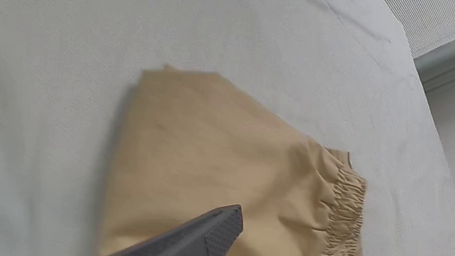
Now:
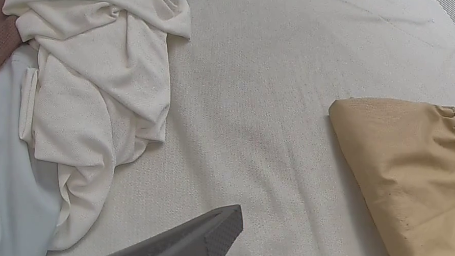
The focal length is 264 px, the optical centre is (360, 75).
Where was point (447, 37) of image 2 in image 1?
[398, 63]
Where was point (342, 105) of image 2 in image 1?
[175, 85]
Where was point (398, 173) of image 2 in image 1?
hidden
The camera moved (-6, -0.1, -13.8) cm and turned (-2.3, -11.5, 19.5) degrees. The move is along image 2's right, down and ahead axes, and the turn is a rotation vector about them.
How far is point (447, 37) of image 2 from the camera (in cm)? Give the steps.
Match in image 1: (398, 63)
Lens distortion: small
With the camera's turn undone = (398, 63) rotated by (2.3, 11.5, -19.5) degrees = (445, 30)
Parallax in y = 30 − 37 = -7 px, too small to triangulate
Depth by eye ≈ 103.5 cm
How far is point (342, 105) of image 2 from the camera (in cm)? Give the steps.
Match in image 1: (175, 85)
Lens distortion: too large to triangulate
Depth by eye ≈ 31.0 cm
